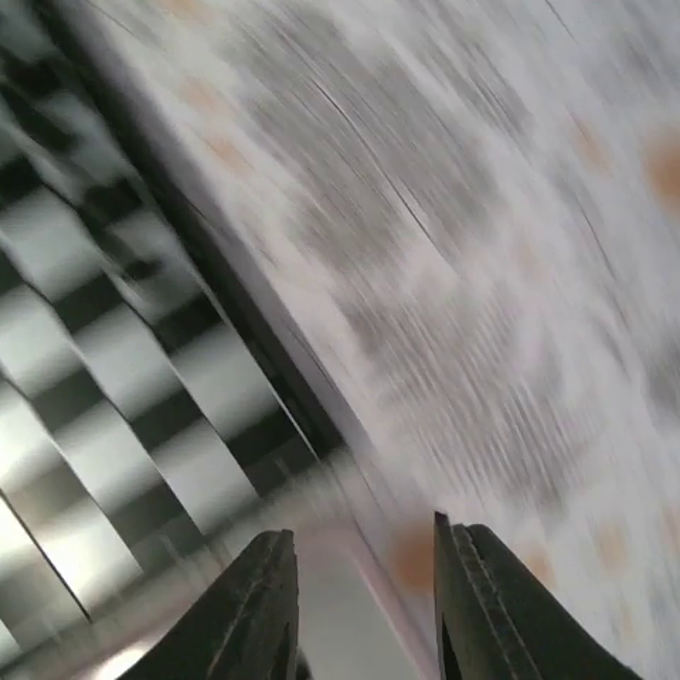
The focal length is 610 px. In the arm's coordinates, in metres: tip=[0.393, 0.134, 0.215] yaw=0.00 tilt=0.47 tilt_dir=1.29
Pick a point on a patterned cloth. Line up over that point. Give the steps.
Patterned cloth: pixel (594, 213)
Spot straight below the gripper: (327, 420)
Gap right in the picture ≈ 0.138 m
Gap up in the picture ≈ 0.102 m
Picture right, in the arm's axes = (cos(yaw), sin(yaw)) = (cos(0.00), sin(0.00)) = (1.000, 0.000)
Picture up, in the arm's axes = (-sin(yaw), cos(yaw)) = (0.000, 1.000)
Move = gap right × picture right + gap up × picture up = 0.138 × (1.000, 0.000) + 0.102 × (0.000, 1.000) = (0.138, 0.102) m
Target = tip + move = (0.393, 0.134) + (0.138, 0.102) = (0.531, 0.236) m
Length of the move = √(0.138² + 0.102²) = 0.172 m
Lined up already (within 0.02 m)? 0.172 ≥ 0.02, so no
